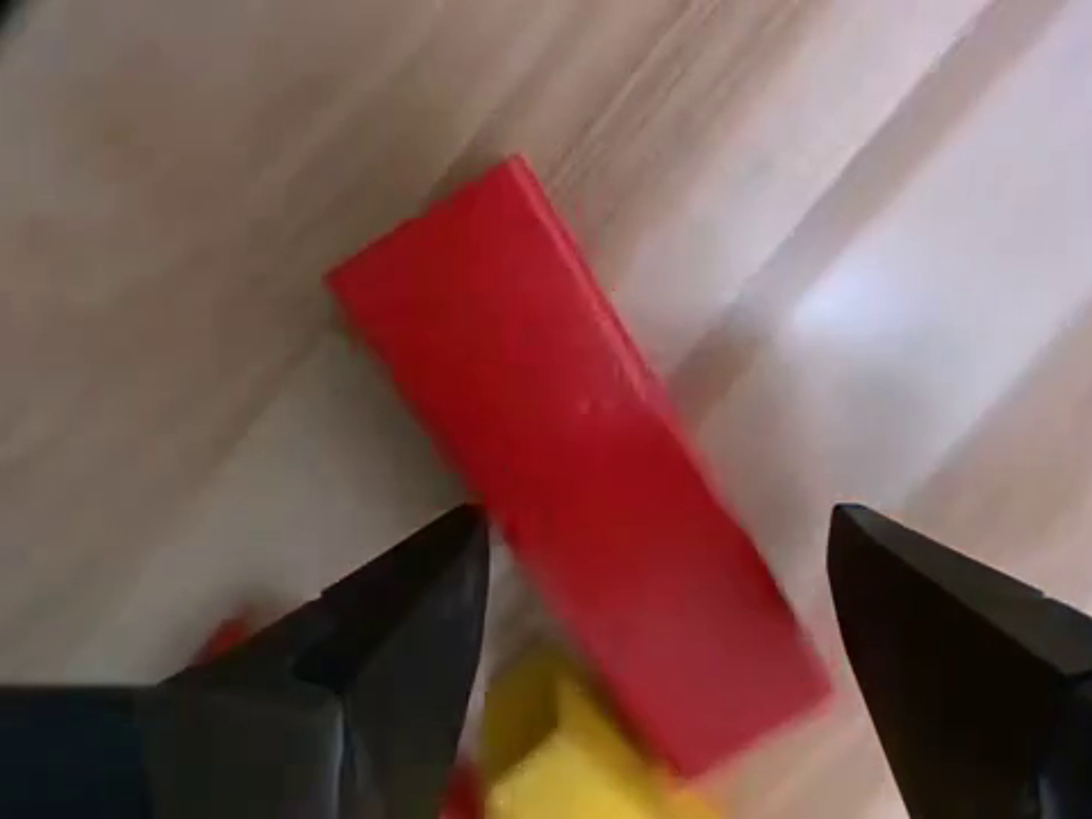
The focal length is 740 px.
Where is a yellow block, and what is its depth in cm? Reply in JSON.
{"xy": [576, 751], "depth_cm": 9.8}
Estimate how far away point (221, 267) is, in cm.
10.3
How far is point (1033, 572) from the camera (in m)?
0.12
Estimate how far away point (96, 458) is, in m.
0.11
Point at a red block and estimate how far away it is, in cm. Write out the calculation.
Location: (572, 594)
Edges: (421, 214), (745, 749)
Apparent size = √((745 − 421)² + (749 − 214)²) = 625 px
Physical size ≈ 8.9 cm
Depth = focal length × physical size ÷ apparent size = 740 × 8.9 ÷ 625 = 10.5 cm
